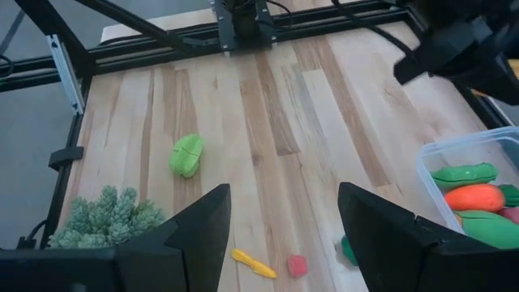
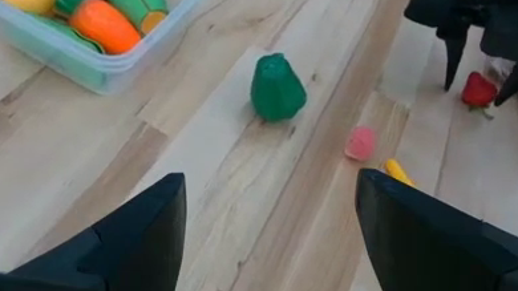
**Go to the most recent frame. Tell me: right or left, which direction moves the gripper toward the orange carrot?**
left

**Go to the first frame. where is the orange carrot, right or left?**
right

